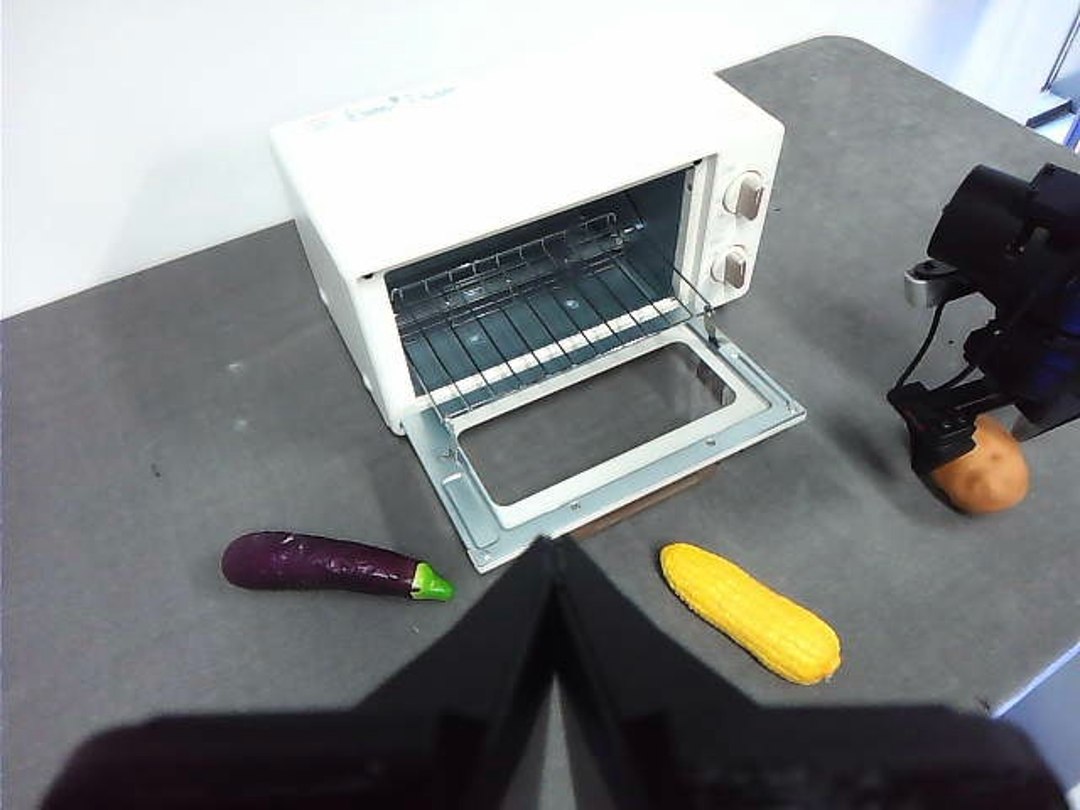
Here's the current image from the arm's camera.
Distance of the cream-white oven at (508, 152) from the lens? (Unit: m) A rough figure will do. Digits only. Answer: 0.58
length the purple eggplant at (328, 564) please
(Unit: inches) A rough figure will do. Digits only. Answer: 6
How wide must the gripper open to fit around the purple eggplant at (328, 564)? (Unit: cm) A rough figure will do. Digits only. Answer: 4
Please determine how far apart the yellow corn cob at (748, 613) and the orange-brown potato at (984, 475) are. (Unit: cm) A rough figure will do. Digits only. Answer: 21
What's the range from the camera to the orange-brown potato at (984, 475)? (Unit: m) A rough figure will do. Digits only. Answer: 0.57
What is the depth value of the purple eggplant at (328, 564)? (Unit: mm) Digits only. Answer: 553
